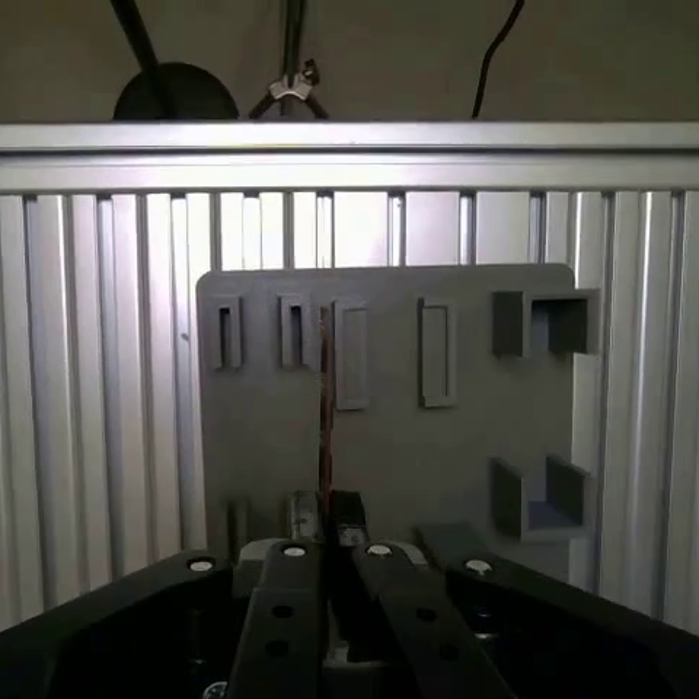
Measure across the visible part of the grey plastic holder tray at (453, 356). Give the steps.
Real size ≈ 20.5 cm
Opposite edges: (203, 420), (570, 420)
Apparent size = 570 - 203 = 367 px
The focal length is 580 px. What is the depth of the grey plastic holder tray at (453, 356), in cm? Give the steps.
Distance from the camera = focal length × real size / apparent size = 580 × 20.5 / 367 = 32.4 cm
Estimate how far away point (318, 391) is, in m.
0.314
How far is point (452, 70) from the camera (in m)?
1.062
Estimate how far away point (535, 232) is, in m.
0.320
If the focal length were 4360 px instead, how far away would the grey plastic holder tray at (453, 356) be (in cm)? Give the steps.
Distance from the camera = focal length × real size / apparent size = 4360 × 20.5 / 367 = 243.5 cm
